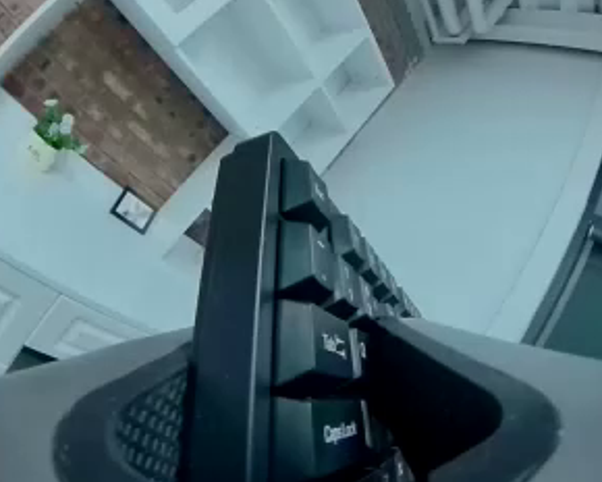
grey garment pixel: Not in view
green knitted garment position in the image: No green knitted garment in this image
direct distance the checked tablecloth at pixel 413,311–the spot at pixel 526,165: Checked tablecloth not found
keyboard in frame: True
